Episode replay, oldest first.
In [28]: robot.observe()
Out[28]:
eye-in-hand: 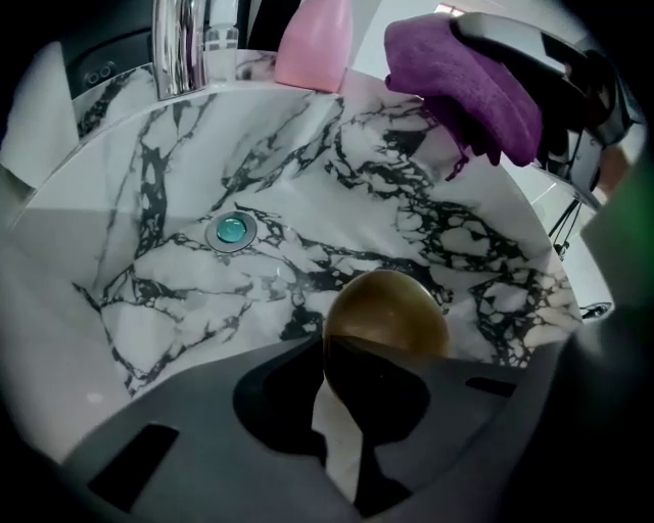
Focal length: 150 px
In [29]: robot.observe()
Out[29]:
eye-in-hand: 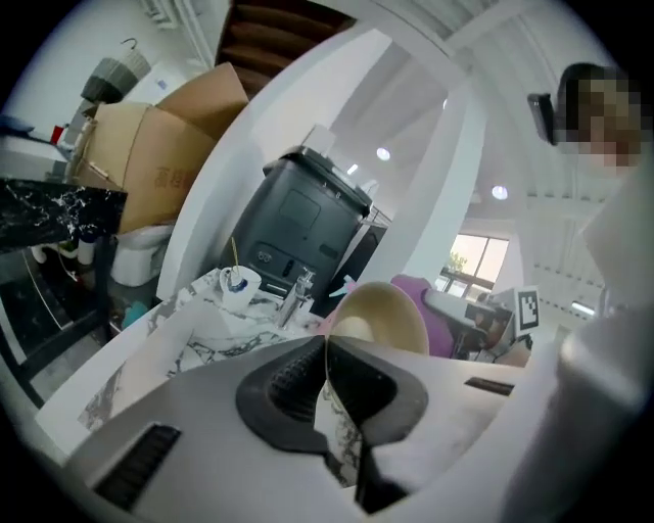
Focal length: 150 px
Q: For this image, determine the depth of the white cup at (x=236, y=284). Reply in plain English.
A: Depth: 30.9cm.
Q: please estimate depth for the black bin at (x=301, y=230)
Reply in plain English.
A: It's about 66.0cm away.
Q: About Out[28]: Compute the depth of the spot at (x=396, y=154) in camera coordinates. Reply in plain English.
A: 16.5cm.
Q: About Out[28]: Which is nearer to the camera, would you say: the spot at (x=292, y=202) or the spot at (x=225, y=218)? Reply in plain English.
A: The spot at (x=225, y=218), it seems.
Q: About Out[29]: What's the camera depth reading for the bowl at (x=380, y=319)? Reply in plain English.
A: I'd estimate 13.5cm.
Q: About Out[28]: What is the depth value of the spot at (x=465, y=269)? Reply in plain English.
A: Roughly 17.8cm from the viewpoint.
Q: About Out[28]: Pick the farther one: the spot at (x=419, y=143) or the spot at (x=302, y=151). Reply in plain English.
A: The spot at (x=302, y=151) is further away.
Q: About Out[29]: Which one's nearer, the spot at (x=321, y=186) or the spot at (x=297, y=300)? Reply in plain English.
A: The spot at (x=297, y=300) is closer to the camera.
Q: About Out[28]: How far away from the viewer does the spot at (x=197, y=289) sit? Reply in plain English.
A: Maybe 12.6cm.
